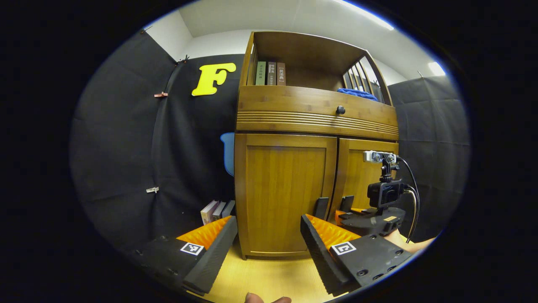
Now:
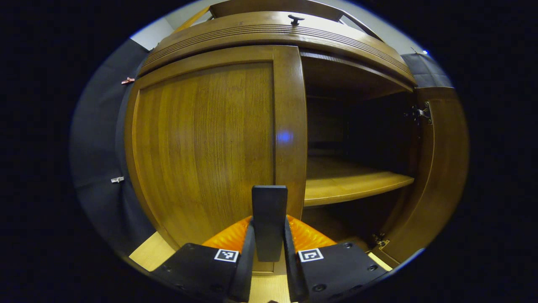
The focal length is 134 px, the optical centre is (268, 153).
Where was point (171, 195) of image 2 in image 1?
[270, 205]
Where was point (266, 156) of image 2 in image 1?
[319, 187]
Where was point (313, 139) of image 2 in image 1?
hidden
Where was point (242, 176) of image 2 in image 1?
[309, 194]
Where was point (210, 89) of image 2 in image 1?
[300, 159]
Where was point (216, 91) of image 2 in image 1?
[303, 161]
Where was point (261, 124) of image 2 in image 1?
[319, 175]
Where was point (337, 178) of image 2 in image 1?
hidden
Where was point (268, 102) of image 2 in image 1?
[322, 167]
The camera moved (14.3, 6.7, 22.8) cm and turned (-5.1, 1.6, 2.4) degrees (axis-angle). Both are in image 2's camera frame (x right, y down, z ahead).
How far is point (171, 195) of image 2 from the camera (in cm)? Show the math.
In image 1: (270, 205)
Lens distortion: too large to triangulate
Depth ≈ 15.0 cm
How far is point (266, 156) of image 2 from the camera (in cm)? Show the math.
In image 1: (319, 187)
Lens distortion: too large to triangulate
Depth ≈ 14.1 cm
